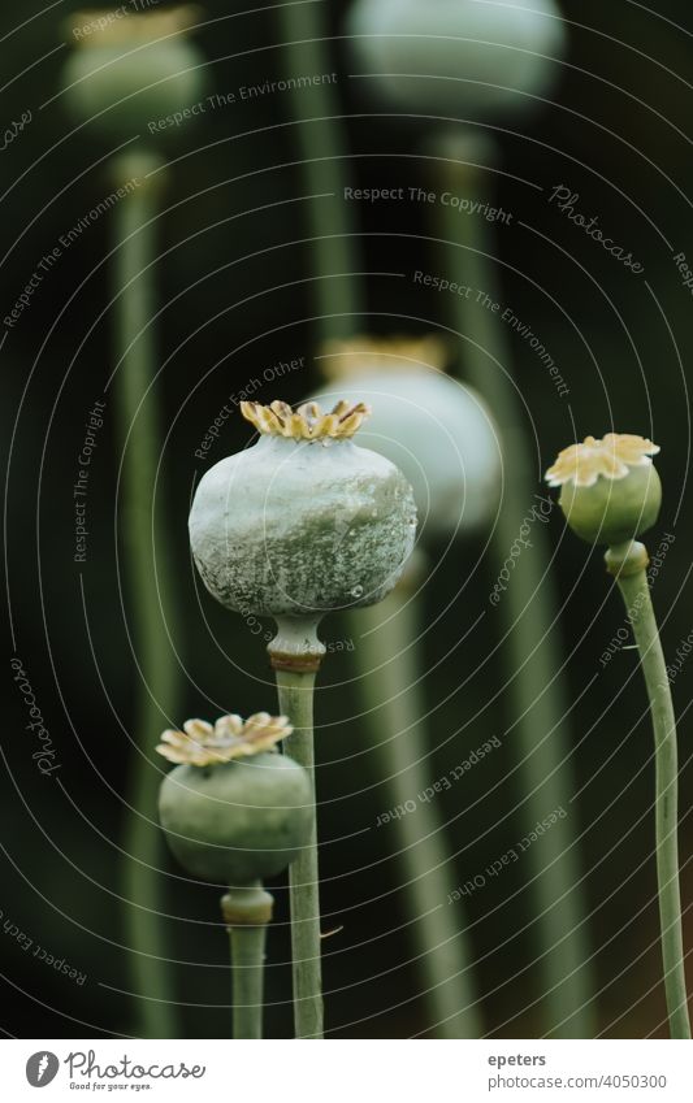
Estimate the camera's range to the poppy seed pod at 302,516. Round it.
Depth: 36 centimeters.
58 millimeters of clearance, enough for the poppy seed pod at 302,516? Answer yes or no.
Yes
